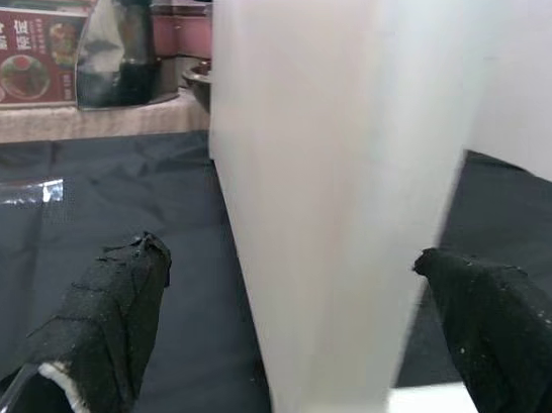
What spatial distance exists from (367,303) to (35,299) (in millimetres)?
263

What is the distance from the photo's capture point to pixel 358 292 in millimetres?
125

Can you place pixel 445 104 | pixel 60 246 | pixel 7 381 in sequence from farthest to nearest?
pixel 60 246 > pixel 445 104 > pixel 7 381

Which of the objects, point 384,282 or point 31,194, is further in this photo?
point 31,194

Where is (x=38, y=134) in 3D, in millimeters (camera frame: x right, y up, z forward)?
(-480, 145, 831)

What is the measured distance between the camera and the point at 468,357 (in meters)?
0.083

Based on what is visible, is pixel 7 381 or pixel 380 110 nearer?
pixel 7 381

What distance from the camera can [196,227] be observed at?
1.295 ft

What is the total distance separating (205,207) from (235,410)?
0.247 m

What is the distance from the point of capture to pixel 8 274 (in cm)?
31.6

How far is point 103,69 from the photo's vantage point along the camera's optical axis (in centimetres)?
85.4

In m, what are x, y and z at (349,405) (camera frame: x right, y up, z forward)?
(0.027, -0.074, 0.151)

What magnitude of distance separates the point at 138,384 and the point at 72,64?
35.96 inches

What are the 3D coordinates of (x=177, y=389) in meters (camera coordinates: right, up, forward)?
(-0.055, -0.103, 0.229)

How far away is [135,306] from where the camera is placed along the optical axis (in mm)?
79

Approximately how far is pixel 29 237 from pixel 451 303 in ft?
1.235

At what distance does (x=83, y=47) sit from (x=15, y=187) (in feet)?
1.614

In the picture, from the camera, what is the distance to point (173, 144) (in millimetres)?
626

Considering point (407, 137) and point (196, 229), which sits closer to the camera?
point (407, 137)

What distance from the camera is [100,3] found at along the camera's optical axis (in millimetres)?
826

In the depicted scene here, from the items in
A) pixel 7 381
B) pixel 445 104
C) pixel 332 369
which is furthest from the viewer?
pixel 332 369

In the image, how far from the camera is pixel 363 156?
0.368 feet
